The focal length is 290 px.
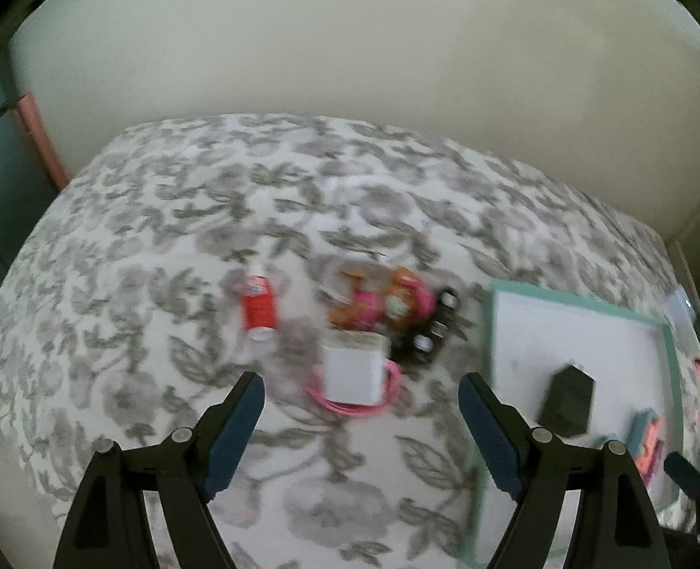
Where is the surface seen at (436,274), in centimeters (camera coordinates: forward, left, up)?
(26.0, -8.0, 1.0)

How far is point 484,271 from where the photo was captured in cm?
26.1

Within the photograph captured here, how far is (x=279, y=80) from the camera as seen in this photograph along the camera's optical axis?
0.413 metres

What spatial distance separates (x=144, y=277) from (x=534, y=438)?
34.3cm

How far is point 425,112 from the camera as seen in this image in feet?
1.321

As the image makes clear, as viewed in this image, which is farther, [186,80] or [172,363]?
[186,80]

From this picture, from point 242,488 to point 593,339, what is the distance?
1.135ft

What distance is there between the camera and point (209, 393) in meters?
0.201

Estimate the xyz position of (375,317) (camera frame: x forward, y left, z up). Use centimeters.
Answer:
(20.9, -1.8, -2.4)

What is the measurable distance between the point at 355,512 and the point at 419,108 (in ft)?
1.692

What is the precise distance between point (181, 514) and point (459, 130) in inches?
20.54

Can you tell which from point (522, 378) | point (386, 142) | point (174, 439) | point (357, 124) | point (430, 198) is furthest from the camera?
point (357, 124)

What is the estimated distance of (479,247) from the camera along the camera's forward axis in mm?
280

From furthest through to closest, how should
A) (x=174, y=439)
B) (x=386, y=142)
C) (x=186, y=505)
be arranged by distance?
(x=386, y=142) > (x=174, y=439) > (x=186, y=505)

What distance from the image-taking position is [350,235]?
28.4cm

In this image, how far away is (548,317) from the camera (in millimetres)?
233

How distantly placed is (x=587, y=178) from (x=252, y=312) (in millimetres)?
562

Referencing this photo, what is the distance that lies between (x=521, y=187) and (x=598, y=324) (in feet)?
0.698

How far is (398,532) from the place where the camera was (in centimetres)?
14.8

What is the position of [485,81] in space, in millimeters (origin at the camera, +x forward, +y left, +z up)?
(329, -200, 312)

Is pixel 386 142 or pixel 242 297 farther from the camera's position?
pixel 386 142

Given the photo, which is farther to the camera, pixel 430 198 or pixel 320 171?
pixel 320 171

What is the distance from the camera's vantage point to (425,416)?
195mm
